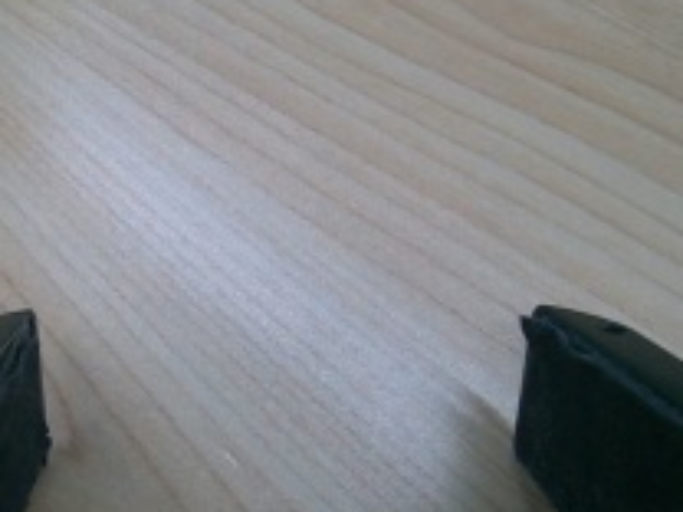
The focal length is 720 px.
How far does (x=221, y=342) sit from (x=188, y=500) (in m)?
0.026

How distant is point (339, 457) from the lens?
0.104 m

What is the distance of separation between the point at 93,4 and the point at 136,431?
0.321ft

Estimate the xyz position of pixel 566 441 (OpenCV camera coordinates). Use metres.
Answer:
(0.025, 0.021, 0.084)

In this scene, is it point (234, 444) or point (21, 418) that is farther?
point (234, 444)

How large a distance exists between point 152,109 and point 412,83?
0.171 feet

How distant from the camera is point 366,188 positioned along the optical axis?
0.437 ft

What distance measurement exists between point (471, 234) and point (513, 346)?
22 millimetres

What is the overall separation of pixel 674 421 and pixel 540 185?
0.251 feet

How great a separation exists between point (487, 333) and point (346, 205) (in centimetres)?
3.3

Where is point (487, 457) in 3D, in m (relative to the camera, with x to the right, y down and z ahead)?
(0.021, 0.030, 0.108)

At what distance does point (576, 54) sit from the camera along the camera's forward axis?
16.1 centimetres

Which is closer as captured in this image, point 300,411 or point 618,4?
point 300,411

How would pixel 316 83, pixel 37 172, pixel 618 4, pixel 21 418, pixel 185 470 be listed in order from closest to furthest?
1. pixel 21 418
2. pixel 185 470
3. pixel 37 172
4. pixel 316 83
5. pixel 618 4

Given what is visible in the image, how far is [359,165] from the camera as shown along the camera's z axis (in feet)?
0.447

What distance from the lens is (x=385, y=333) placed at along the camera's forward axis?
11.7cm

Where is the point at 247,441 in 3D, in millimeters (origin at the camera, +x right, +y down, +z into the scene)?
(-14, 27, 104)

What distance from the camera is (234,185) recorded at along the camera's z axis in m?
0.130

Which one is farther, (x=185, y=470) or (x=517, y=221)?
(x=517, y=221)

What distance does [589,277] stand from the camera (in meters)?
0.129

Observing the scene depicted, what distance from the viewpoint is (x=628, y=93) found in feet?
0.512

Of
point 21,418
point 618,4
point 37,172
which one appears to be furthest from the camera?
point 618,4

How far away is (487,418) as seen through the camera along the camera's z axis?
112 millimetres
